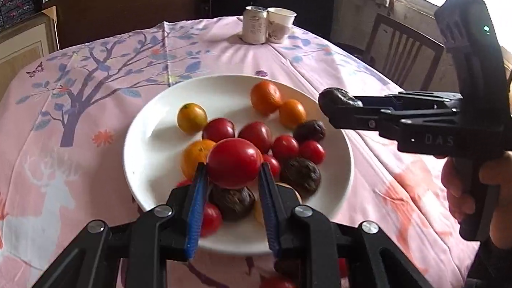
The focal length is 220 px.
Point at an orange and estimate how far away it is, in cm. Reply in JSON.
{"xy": [266, 96], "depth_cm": 29.1}
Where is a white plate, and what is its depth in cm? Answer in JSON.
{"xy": [155, 143], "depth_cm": 25.4}
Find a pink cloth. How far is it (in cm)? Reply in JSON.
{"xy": [49, 156], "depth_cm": 22.7}
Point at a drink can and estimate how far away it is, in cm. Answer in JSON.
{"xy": [254, 32], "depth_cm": 52.7}
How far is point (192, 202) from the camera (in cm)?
8.6
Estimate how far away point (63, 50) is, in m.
0.489
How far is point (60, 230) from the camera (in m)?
0.159
